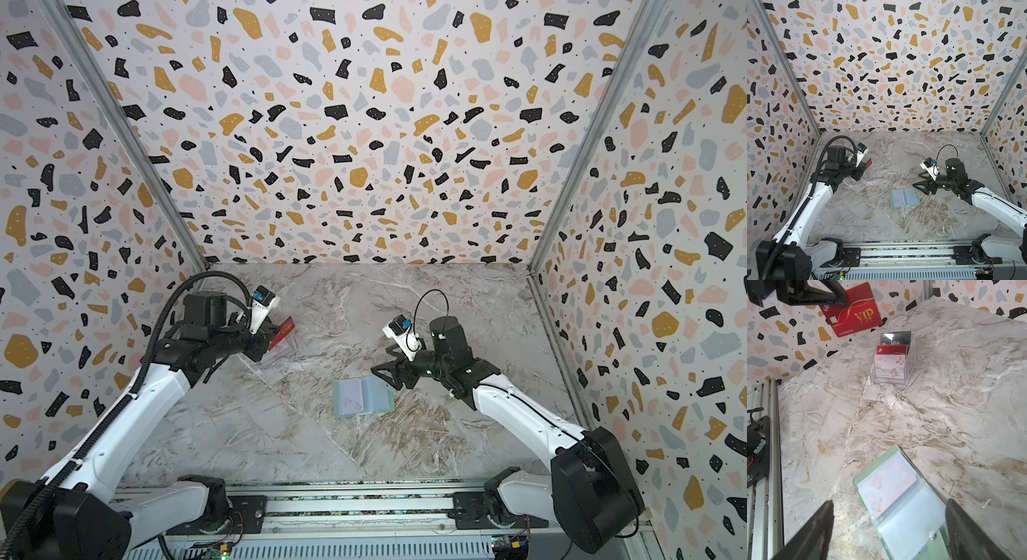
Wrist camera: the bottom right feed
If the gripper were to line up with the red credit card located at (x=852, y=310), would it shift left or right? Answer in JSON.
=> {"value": "left"}
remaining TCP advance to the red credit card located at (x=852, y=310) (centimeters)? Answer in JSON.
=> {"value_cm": 21.3}
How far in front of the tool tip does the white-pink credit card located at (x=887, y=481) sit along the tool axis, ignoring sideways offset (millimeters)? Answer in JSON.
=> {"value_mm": 131}
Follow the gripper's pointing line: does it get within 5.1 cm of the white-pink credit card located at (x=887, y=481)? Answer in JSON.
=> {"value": false}
